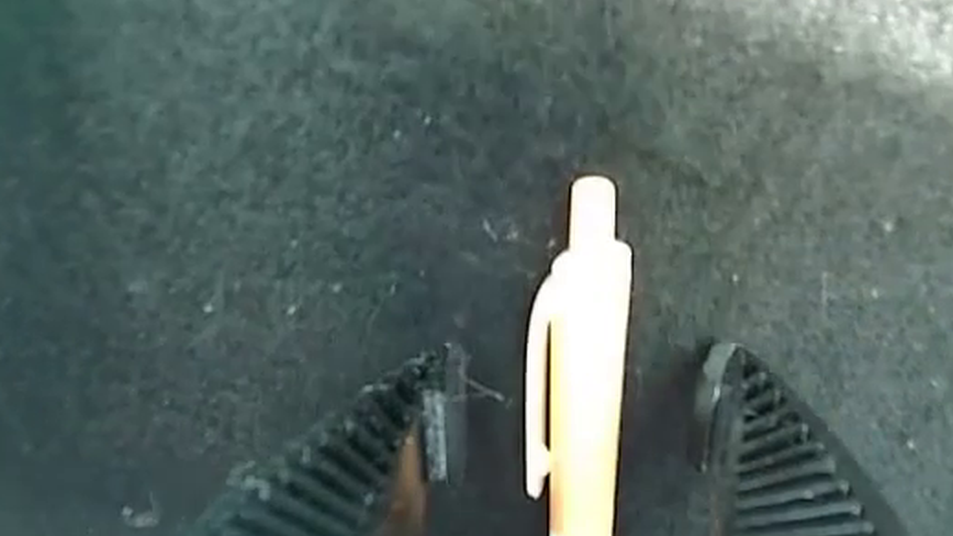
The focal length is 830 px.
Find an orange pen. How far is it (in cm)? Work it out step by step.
Pixel: (584, 401)
Edge pixels: (526, 432), (619, 438)
Size in the image = sqrt((619 - 526)^2 + (438 - 432)^2) = 93 px
True size ≈ 1.7 cm
Depth = focal length * true size / size in the image = 830 * 1.7 / 93 = 15.2 cm
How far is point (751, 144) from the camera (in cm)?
12.9
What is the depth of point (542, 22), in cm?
12.4
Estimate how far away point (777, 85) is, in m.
0.125
